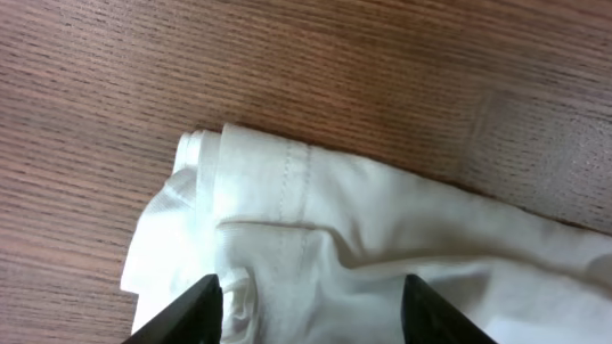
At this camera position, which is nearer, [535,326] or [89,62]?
[89,62]

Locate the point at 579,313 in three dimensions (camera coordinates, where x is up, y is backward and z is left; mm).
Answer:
(-52, -133, -100)

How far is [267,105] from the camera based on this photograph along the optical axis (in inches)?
4.60

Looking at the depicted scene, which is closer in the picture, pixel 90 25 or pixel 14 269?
pixel 90 25

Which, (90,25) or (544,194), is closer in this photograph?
(90,25)

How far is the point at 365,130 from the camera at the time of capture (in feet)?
0.40

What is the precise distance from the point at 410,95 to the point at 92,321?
138mm

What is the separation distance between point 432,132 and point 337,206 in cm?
4.0

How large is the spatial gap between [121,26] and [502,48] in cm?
11.8

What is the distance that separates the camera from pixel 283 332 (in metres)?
0.12

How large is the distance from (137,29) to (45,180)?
0.06m

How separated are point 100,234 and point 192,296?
0.07 meters

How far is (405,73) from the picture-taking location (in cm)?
11.6

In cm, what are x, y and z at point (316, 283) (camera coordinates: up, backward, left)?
(-3.6, -12.1, -0.3)

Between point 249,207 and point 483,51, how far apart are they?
9.0 centimetres

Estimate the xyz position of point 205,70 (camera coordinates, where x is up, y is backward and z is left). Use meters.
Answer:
(0.031, -0.113, 0.031)

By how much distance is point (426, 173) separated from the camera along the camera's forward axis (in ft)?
0.42

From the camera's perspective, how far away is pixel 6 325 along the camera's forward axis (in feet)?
0.44

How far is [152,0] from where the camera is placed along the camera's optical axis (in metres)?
0.11

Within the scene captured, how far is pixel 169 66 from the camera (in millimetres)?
112

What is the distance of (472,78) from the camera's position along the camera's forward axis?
118 millimetres
